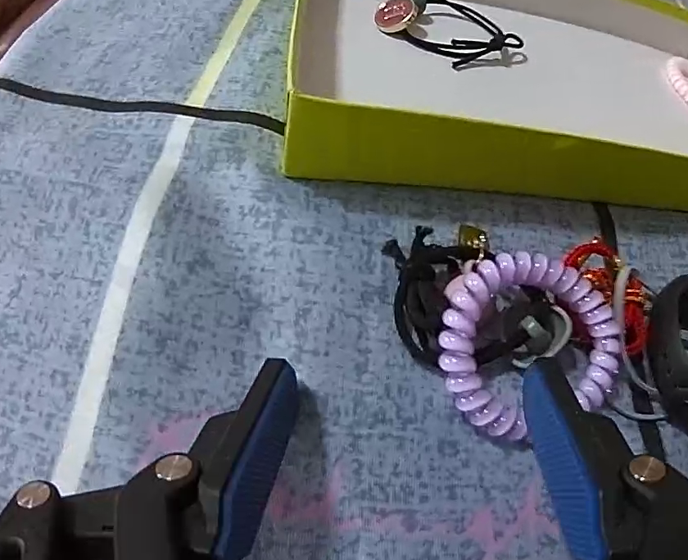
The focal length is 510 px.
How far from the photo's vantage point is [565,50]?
0.741ft

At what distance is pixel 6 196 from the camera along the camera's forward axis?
0.453 feet

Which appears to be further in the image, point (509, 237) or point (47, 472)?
point (509, 237)

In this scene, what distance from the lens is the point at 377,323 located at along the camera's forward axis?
140 millimetres

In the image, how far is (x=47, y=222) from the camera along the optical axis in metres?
0.137

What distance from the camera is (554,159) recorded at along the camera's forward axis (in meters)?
0.149

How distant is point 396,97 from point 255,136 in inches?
2.28

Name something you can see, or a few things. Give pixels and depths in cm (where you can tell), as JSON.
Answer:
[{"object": "purple spiral hair tie", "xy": [498, 322]}, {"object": "pink button", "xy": [408, 12], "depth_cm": 20.3}, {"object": "green box", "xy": [498, 158], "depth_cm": 15.0}]

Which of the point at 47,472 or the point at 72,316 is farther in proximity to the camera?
the point at 72,316

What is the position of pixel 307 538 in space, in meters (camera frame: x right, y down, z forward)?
(-0.010, 0.060, 0.106)

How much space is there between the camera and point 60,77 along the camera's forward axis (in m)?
0.170

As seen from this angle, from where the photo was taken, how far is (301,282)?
0.143 meters

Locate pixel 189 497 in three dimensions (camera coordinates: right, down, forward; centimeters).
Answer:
(-2.6, 3.6, 7.6)

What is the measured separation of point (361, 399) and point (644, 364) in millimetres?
87

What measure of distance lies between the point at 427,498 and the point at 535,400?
36 millimetres

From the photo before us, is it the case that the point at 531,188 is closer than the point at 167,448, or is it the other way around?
the point at 167,448

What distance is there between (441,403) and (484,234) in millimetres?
57

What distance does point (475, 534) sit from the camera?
0.109 m
